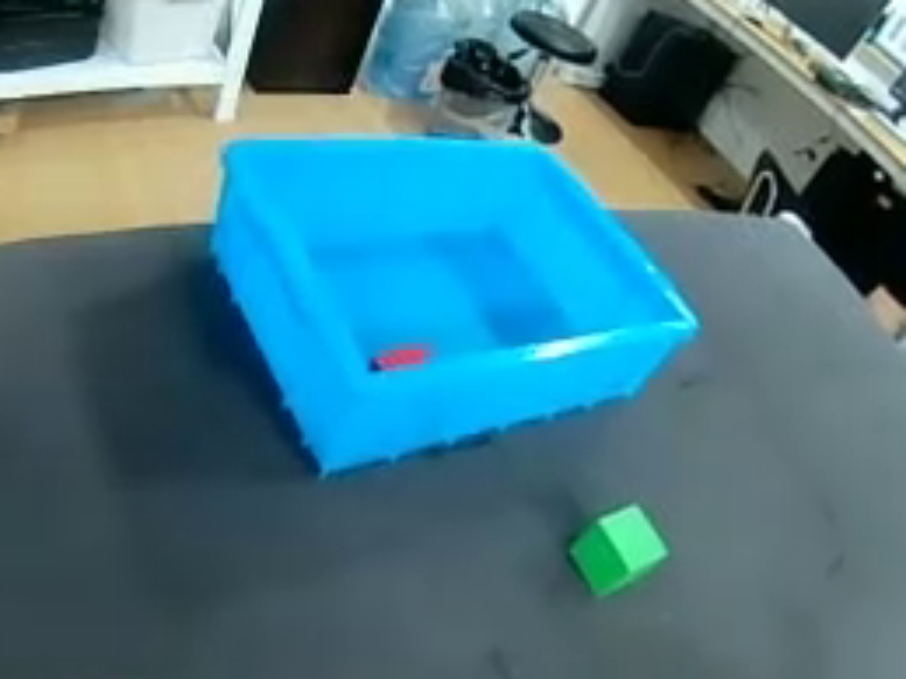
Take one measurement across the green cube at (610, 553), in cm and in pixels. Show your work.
Physical size ≈ 4.4 cm
Opposite edges: (578, 573), (656, 526)
Apparent size = √((656 - 578)² + (573 - 526)²) = 91 px
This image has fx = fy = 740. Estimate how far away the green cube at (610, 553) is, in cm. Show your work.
Distance = focal length · physical size / apparent size = 740 · 4.4 / 91 = 35.8 cm
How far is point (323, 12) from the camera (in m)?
1.733
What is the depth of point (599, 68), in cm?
261.3
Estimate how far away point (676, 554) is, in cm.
37.8
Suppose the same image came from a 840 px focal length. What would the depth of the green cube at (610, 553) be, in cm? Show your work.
Distance = focal length · physical size / apparent size = 840 · 4.4 / 91 = 40.6 cm
